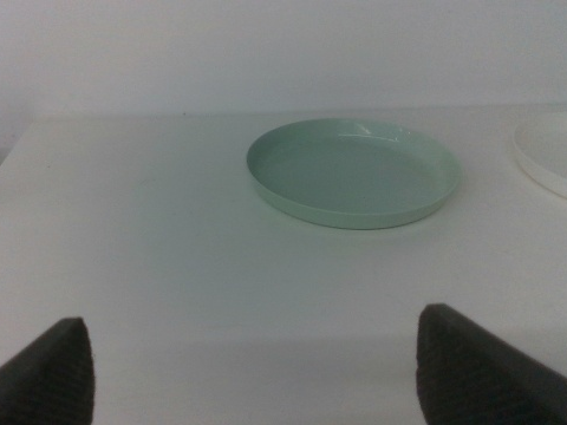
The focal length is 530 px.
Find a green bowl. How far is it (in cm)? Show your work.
Pixel: (351, 172)
Edge pixels: (252, 174), (460, 174)
Size in pixels = 460 − 252 = 208 px
Physical size ≈ 18.3 cm
Distance from the camera = focal length × physical size / size in pixels = 530 × 18.3 / 208 = 46.6 cm
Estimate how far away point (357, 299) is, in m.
0.35
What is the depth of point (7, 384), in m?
0.09
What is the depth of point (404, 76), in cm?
62.0
